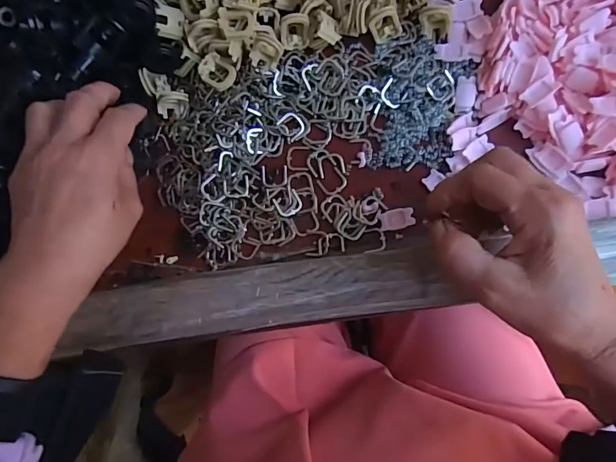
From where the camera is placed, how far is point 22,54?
0.993 ft

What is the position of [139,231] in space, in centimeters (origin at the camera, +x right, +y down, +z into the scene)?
(-12.6, 0.1, 32.4)

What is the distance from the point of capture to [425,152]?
31.1cm

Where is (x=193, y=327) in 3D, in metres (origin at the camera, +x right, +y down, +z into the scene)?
(-0.078, 0.066, 0.296)

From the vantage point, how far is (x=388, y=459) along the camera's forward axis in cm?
30.3

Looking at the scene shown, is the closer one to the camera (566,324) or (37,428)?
(566,324)

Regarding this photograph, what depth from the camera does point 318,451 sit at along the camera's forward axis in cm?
32.4

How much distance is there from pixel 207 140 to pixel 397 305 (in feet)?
0.596

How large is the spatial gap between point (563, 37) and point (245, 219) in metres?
0.246

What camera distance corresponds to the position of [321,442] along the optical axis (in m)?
0.331

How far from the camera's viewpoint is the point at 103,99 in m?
0.279

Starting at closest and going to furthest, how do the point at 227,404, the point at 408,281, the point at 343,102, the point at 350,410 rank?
the point at 408,281
the point at 343,102
the point at 350,410
the point at 227,404

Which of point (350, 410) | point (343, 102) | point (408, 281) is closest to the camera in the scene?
point (408, 281)

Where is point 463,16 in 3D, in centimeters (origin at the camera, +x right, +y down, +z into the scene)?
(11.3, -15.6, 31.7)

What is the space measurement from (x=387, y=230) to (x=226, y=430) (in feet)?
0.762

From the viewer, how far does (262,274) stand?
0.296 m

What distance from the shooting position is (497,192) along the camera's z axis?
21.5 cm

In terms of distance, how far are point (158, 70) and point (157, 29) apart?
3.1cm

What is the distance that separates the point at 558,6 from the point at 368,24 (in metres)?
0.129

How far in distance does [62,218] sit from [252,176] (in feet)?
0.433

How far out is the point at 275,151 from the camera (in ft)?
1.063
